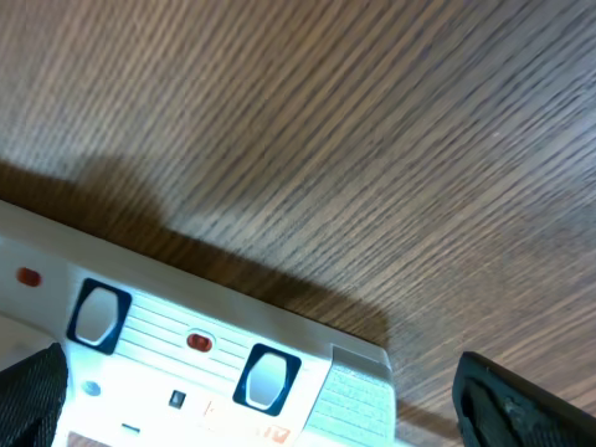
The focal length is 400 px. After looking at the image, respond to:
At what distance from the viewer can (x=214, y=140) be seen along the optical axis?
0.112 meters

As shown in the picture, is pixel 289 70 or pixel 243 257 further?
pixel 243 257

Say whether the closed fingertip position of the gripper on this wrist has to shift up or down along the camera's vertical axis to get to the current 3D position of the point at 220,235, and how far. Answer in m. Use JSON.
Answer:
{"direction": "up", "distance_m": 0.031}

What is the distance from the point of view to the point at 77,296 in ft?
0.365

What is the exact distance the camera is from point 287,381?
120 millimetres

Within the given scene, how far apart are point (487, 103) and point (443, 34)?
2.1cm

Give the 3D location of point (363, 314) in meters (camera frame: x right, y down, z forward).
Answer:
(0.021, 0.030, 0.135)

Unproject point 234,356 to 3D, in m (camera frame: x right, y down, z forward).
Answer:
(-0.019, 0.039, 0.117)

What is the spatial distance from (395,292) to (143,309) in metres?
0.078

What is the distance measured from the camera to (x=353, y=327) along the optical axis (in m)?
0.137

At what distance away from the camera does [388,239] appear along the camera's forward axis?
0.404ft

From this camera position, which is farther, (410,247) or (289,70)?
(410,247)

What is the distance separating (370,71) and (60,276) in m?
0.102

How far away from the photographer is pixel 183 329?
11.5 cm

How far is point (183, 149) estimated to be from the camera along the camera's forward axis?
0.113 metres

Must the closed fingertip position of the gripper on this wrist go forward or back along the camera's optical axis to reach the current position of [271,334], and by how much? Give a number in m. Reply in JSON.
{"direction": "forward", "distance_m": 0.025}

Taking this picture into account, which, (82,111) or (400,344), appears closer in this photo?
(82,111)

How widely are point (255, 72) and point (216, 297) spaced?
67 millimetres

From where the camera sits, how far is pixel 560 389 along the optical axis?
146 mm

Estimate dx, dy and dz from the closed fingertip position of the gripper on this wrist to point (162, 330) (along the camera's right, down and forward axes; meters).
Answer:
(-0.031, -0.003, 0.020)

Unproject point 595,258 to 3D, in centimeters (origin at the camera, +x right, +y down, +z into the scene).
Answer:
(8.5, 1.0, 12.4)

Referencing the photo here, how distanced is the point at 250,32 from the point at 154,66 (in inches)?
1.07

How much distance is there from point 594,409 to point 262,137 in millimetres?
147

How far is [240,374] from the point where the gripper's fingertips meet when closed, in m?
0.028

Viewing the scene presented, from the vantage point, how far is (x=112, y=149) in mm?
114
